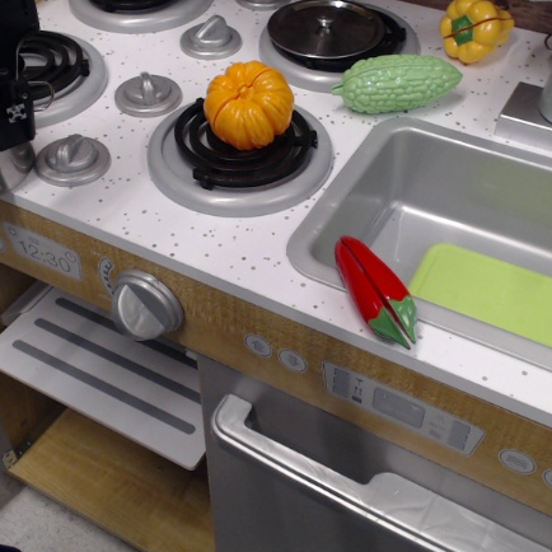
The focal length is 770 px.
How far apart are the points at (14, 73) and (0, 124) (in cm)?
4.8
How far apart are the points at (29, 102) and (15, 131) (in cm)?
2.9
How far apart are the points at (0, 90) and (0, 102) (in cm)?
0.7
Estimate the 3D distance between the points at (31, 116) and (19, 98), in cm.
1.7
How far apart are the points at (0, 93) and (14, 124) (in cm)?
3.5
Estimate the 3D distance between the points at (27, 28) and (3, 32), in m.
0.014
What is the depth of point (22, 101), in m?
0.449
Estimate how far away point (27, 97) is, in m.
0.449
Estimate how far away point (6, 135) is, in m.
0.472
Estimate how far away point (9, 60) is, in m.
0.432
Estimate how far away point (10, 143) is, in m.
0.478
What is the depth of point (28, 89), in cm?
44.6
